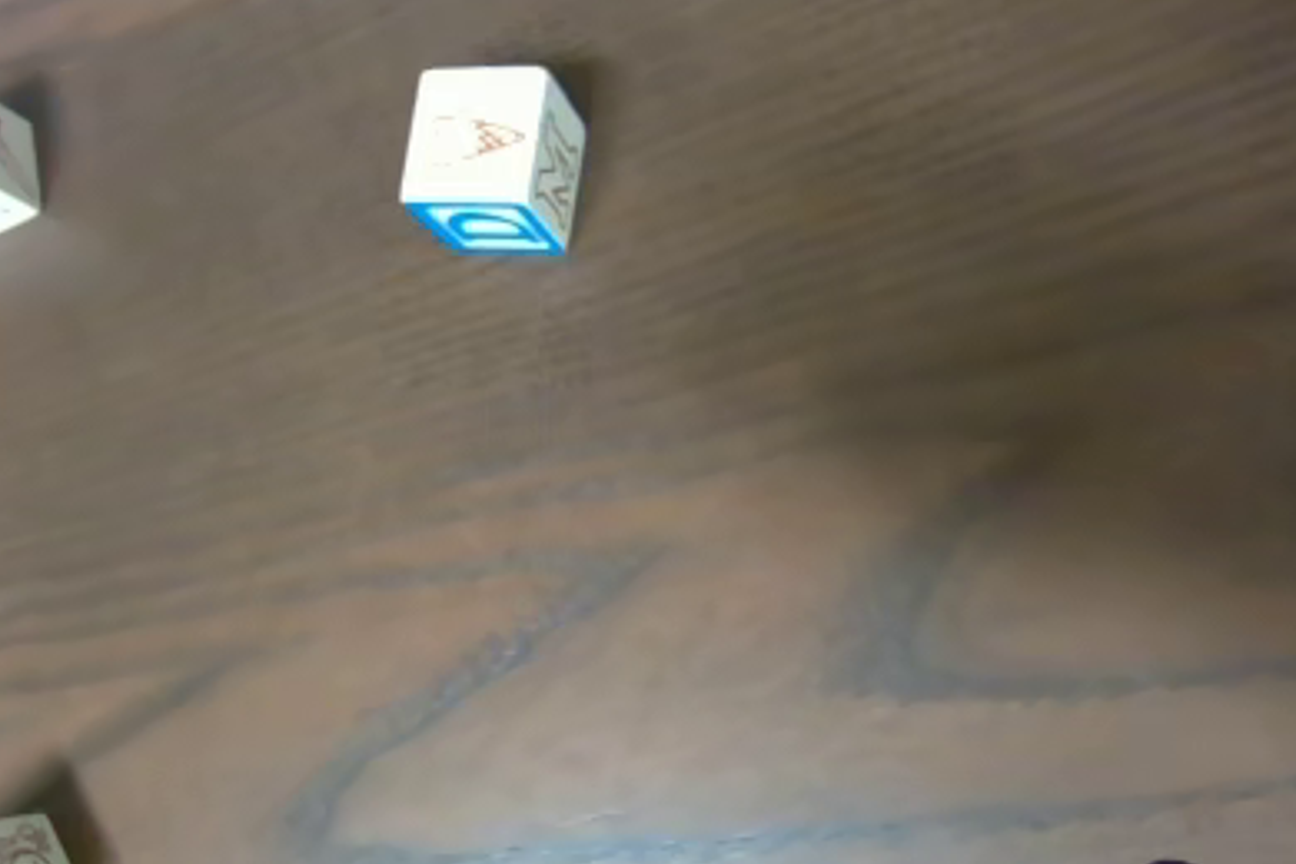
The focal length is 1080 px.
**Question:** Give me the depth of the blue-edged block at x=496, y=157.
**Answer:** 227 mm

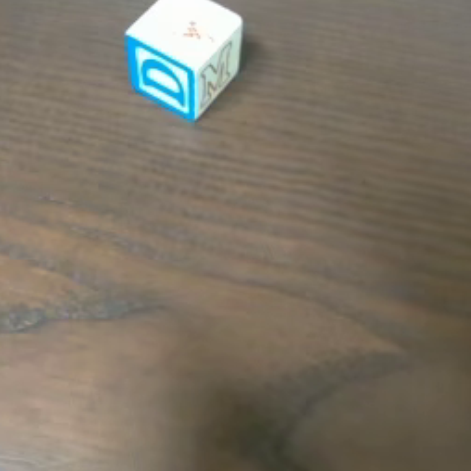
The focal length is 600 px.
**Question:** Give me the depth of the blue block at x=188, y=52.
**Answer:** 204 mm

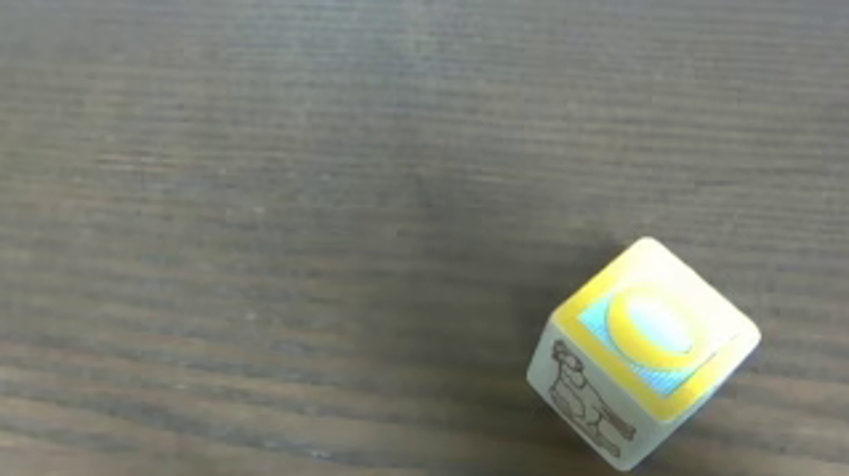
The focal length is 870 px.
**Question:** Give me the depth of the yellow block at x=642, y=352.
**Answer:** 163 mm

